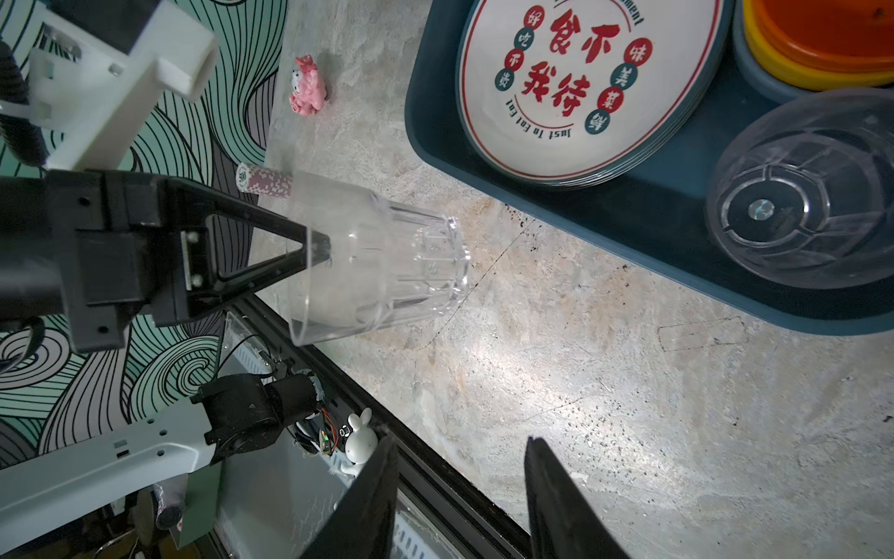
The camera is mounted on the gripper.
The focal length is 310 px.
**Question:** Work out how far the pink figurine at [308, 90] is from the camera's viewpoint. A rough figure will do.
**Answer:** 42 cm

**Question:** Do you know how wide the pink figurine at [308, 90] is? A rough figure will do.
**Answer:** 5 cm

